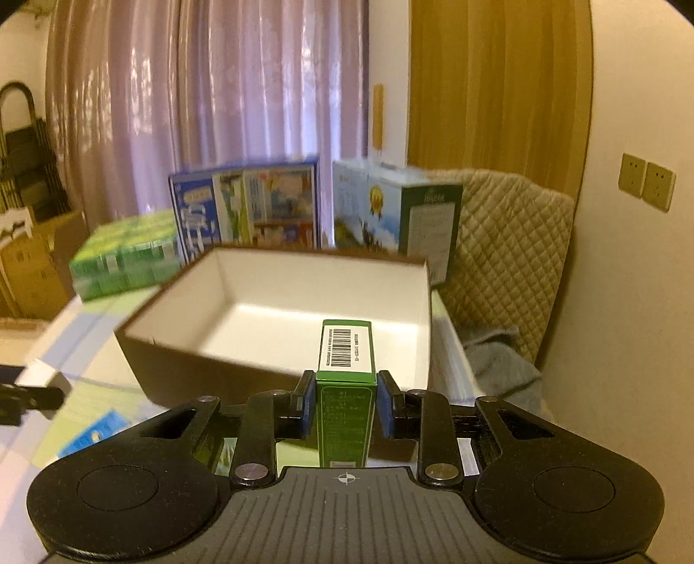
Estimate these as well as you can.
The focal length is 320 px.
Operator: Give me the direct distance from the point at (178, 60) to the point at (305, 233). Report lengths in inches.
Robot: Approx. 51.2 in.
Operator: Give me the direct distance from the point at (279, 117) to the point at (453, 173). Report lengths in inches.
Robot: Approx. 39.6 in.
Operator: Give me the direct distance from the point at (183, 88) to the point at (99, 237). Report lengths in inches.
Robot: Approx. 38.9 in.
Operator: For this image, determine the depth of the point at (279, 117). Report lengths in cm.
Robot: Approx. 127.8 cm.
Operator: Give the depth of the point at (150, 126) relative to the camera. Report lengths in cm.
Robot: Approx. 122.5 cm.
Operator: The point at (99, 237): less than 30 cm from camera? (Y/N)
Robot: N.
